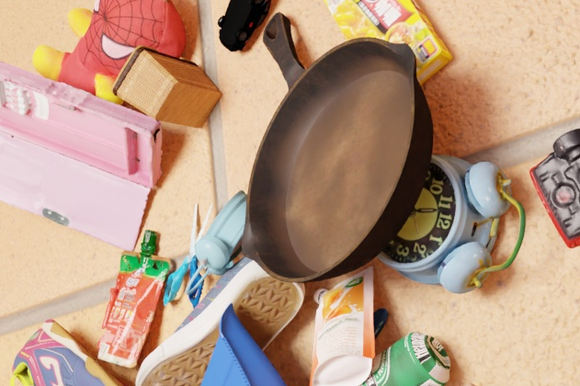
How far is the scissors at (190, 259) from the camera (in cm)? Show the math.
Edge pixels: (211, 204), (191, 305)
Actual span parallel to the image plane ≈ 11.1 cm
Span in the image = √((211 - 191)² + (305 - 204)²) = 103 px
Focal length ≈ 840 px
Depth = focal length · actual span / span in the image = 840 · 11.1 / 103 = 90.5 cm
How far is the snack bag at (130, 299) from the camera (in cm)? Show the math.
Edge pixels: (157, 233), (113, 364)
Actual span parallel to the image plane ≈ 15.8 cm
Span in the image = √((157 - 113)² + (364 - 233)²) = 138 px
Depth = focal length · actual span / span in the image = 840 · 15.8 / 138 = 96.2 cm
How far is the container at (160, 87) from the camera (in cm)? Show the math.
Edge pixels: (124, 65), (212, 110)
Actual span parallel to the image plane ≈ 11.0 cm
Span in the image = √((212 - 124)² + (110 - 65)²) = 99 px
Depth = focal length · actual span / span in the image = 840 · 11.0 / 99 = 93.3 cm
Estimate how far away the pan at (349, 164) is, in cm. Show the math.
Edge pixels: (283, 14), (283, 280)
Actual span parallel to the image plane ≈ 25.2 cm
Span in the image = 280 - 14 = 266 px
Depth = focal length · actual span / span in the image = 840 · 25.2 / 266 = 79.6 cm
